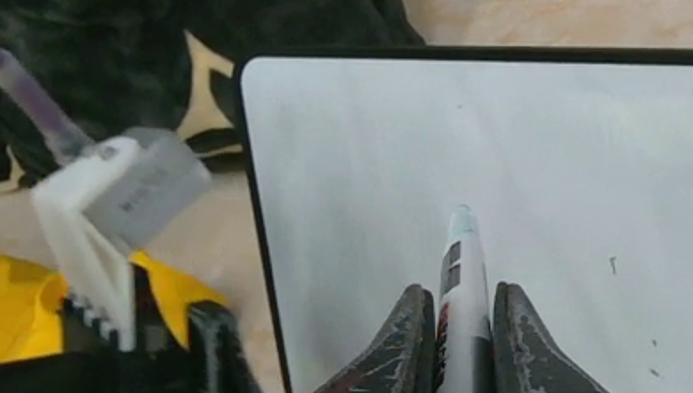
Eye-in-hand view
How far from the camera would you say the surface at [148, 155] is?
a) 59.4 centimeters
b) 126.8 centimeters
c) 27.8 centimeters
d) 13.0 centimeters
c) 27.8 centimeters
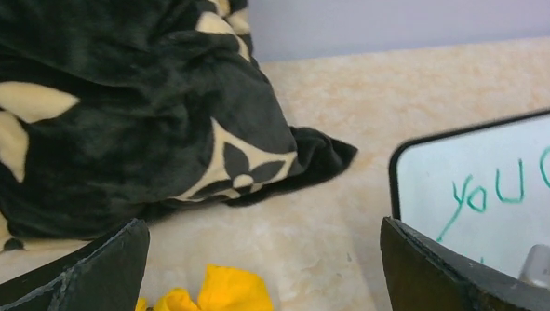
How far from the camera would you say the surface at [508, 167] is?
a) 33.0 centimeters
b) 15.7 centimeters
a) 33.0 centimeters
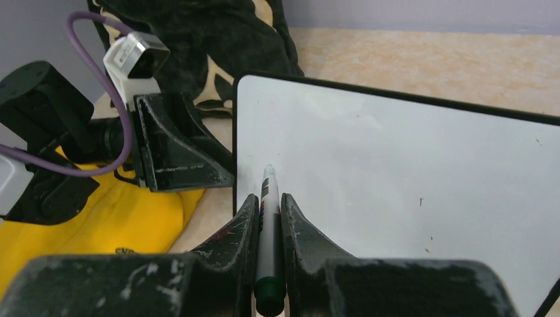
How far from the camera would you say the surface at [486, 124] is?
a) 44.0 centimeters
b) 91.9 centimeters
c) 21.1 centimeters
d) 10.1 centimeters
c) 21.1 centimeters
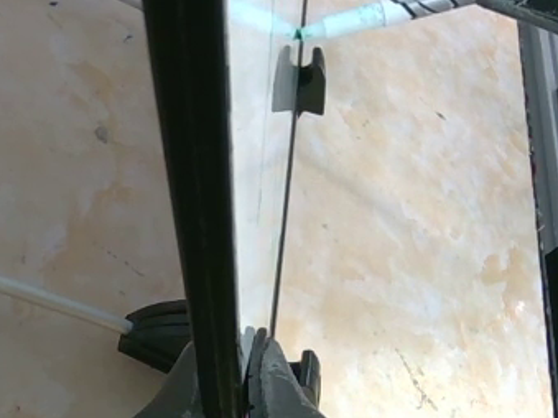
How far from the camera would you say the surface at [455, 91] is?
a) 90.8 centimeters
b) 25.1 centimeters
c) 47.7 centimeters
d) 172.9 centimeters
c) 47.7 centimeters
